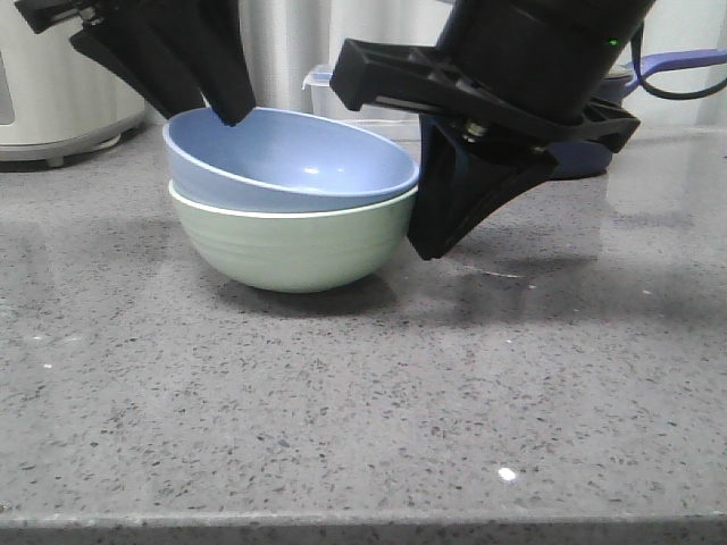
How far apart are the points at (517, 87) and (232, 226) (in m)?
0.131
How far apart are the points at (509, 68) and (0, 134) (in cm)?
47.8
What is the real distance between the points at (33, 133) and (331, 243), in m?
0.390
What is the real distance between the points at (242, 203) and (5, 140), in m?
0.381
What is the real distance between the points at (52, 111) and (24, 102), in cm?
2.2
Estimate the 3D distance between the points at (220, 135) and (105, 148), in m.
0.338
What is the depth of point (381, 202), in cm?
25.6
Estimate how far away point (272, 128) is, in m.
0.350
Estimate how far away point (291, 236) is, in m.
0.245
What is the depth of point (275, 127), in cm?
35.0
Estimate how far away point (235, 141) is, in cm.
34.0
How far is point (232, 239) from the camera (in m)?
0.251
